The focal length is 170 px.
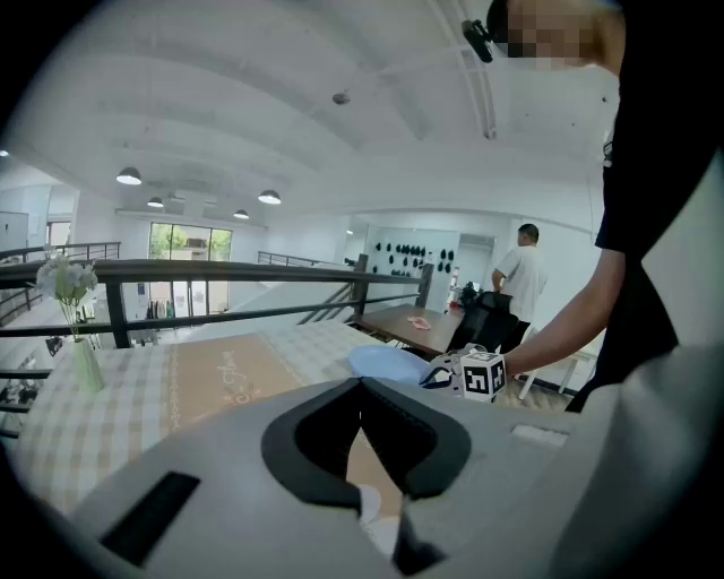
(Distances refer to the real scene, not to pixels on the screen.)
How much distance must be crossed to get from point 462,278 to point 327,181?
4.06 metres

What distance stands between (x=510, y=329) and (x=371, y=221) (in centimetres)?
440.4

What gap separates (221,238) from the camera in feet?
14.43

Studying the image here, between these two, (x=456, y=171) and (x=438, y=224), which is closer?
(x=456, y=171)

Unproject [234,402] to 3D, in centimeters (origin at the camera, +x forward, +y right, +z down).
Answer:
(29.9, -29.0, 25.4)

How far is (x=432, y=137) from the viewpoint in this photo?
2.20 metres

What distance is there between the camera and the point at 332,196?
363.2 centimetres

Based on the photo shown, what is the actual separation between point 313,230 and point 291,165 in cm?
169.9

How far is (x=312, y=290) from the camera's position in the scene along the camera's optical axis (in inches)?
104.08

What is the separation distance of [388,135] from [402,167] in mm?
714

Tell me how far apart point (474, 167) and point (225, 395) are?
3364 millimetres

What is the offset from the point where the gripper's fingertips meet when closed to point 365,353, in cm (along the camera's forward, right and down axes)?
(46.2, 0.8, 16.2)

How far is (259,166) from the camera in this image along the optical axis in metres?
3.23

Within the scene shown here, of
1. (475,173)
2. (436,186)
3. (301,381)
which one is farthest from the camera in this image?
(436,186)

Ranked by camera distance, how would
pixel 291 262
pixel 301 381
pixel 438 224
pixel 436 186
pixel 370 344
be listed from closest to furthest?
1. pixel 301 381
2. pixel 370 344
3. pixel 436 186
4. pixel 438 224
5. pixel 291 262

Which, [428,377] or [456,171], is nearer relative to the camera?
[428,377]

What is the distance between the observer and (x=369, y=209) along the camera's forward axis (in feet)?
10.39

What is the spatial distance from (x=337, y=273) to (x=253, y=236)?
5615 mm

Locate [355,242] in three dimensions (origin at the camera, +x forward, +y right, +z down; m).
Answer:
(5.030, -0.169, -1.469)

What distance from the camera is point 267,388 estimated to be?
373 millimetres

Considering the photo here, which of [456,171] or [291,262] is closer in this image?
[456,171]

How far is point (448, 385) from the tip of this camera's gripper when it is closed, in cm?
34.1

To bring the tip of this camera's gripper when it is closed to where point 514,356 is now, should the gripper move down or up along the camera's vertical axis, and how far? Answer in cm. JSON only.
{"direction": "down", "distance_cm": 8.6}

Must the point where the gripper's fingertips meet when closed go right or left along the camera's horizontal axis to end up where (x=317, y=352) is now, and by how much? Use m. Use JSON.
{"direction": "left", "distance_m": 0.171}

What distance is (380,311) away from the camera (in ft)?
4.74

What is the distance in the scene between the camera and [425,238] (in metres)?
4.06

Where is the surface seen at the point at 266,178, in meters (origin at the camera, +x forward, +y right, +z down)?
(3.716, -2.514, -3.009)
